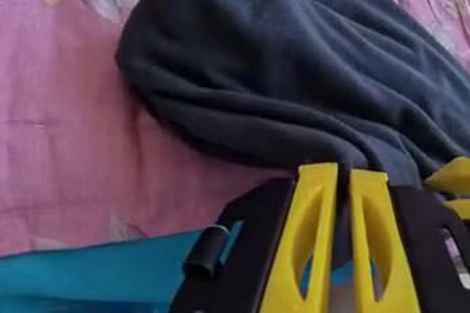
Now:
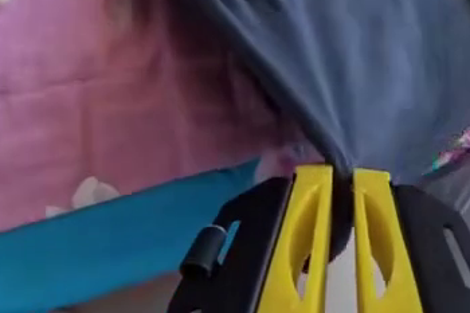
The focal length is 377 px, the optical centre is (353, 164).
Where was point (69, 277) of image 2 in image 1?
hidden
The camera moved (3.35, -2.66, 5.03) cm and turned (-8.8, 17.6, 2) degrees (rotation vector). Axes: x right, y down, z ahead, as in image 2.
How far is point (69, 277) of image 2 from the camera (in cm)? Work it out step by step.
In image 1: hidden, so can't triangulate
Depth ≈ 19.3 cm
